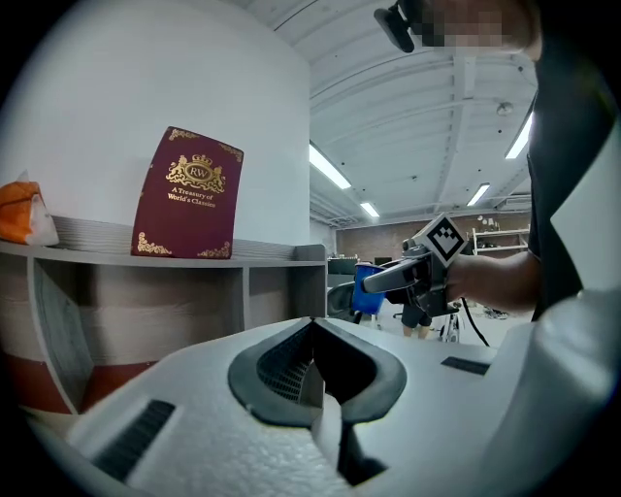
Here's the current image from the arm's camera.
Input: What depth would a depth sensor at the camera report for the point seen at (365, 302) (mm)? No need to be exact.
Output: Approx. 220 millimeters.
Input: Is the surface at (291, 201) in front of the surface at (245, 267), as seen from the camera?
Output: No.
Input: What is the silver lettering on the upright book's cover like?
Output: The lettering is gold, not silver.
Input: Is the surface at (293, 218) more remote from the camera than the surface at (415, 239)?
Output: Yes.
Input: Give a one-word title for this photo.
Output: Workshop
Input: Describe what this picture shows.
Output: A fisheye view from a gripper shows a maroon book standing on a grey shelf unit by a white wall, with a person holding another device with a square black-and-white marker on the right.
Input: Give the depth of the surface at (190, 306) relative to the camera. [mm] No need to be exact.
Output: Approx. 248 millimeters.
